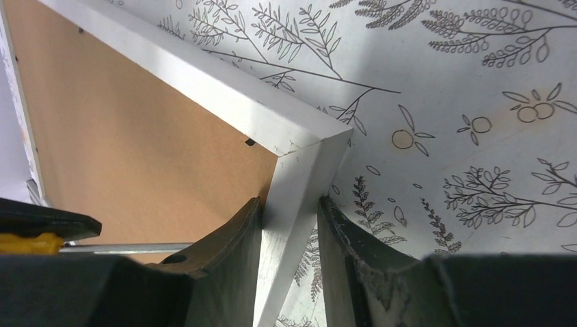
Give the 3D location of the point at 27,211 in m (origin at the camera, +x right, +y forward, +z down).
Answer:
(-0.116, 0.130, 0.021)

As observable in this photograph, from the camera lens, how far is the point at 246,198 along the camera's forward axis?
0.157 meters

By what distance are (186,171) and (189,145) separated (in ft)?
0.059

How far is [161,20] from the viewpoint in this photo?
0.196 metres

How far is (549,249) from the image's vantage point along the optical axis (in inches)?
3.82

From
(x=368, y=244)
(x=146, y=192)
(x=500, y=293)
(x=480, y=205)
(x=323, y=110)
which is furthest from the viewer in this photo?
(x=146, y=192)

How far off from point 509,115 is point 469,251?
5.3cm

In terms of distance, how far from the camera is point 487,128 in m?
0.100

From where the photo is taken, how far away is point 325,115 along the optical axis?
5.25 inches

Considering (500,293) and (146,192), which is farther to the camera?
(146,192)

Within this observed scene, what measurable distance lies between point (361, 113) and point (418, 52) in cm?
3.2

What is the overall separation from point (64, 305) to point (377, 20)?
0.122 meters

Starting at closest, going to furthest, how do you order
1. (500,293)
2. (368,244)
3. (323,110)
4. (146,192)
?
(500,293) < (368,244) < (323,110) < (146,192)

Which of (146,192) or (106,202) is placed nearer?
(146,192)

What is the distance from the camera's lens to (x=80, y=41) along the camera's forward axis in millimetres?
240

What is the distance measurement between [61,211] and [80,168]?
20.0 cm

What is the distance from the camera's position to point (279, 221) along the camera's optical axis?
14.0cm

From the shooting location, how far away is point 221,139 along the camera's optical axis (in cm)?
15.8

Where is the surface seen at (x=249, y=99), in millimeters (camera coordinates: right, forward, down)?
(-17, 132, -28)

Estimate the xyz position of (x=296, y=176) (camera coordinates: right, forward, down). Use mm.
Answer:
(3, 127, 6)

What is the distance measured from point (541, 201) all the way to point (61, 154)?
1.372 ft

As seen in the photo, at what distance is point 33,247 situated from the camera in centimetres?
13.1

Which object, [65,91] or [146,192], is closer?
[146,192]
